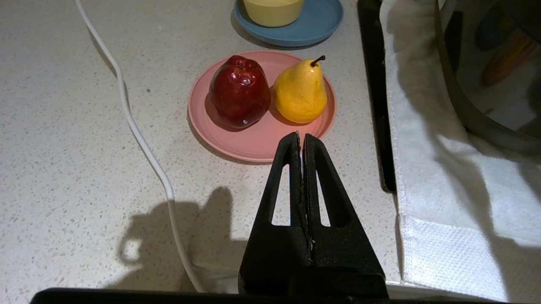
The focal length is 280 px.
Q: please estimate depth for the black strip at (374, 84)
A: around 43.7 centimetres
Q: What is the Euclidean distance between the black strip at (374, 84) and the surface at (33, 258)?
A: around 48.9 centimetres
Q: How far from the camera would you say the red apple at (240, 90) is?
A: around 31.1 centimetres
